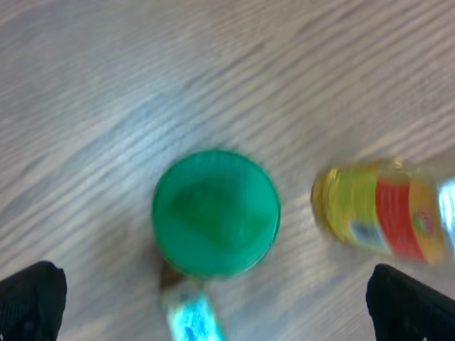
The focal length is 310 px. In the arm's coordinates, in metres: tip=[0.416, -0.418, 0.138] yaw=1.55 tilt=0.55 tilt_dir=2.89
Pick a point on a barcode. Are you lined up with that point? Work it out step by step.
Barcode: pixel (367, 232)
Where the gripper would land: (191, 248)
Offset right in the picture ≈ 0.106 m
Offset up in the picture ≈ 0.005 m
Picture right, in the arm's axes = (cos(yaw), sin(yaw)) = (cos(1.55), sin(1.55)) = (0.021, 1.000)
Picture up, in the arm's axes = (-sin(yaw), cos(yaw)) = (-1.000, 0.021)
Move = offset right × picture right + offset up × picture up = 0.106 × (0.021, 1.000) + 0.005 × (-1.000, 0.021) = (-0.003, 0.106) m
Target = tip + move = (0.416, -0.418) + (-0.003, 0.106) = (0.413, -0.312) m
Length of the move = √((-0.003)² + 0.106²) = 0.106 m
Lined up (within 0.02 m)? 0.106 ≥ 0.02, so no
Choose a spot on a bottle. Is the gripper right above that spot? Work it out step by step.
Bottle: pixel (422, 212)
Where the gripper would land: (191, 248)
Offset right in the picture ≈ 0.102 m
Offset up in the picture ≈ 0.019 m
Picture right, in the arm's axes = (cos(yaw), sin(yaw)) = (cos(1.55), sin(1.55)) = (0.021, 1.000)
Picture up, in the arm's axes = (-sin(yaw), cos(yaw)) = (-1.000, 0.021)
Move = offset right × picture right + offset up × picture up = 0.102 × (0.021, 1.000) + 0.019 × (-1.000, 0.021) = (-0.017, 0.102) m
Target = tip + move = (0.416, -0.418) + (-0.017, 0.102) = (0.399, -0.316) m
Length of the move = √((-0.017)² + 0.102²) = 0.103 m
Lined up (within 0.02 m)? 0.103 ≥ 0.02, so no
